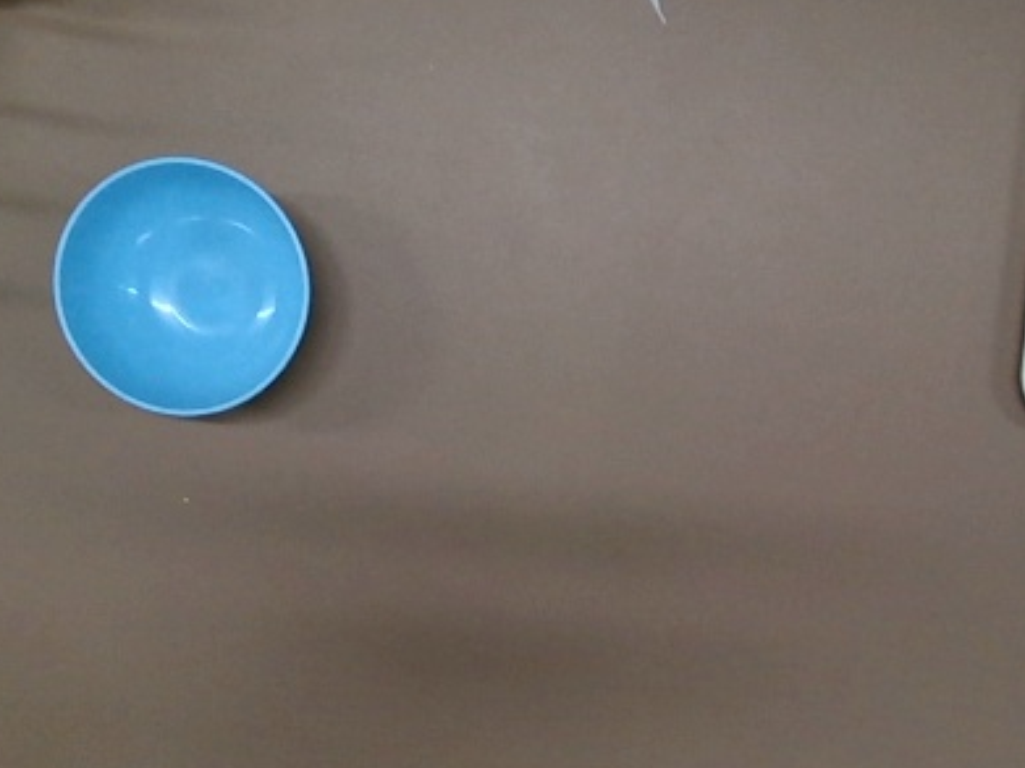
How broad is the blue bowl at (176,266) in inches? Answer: 5.1
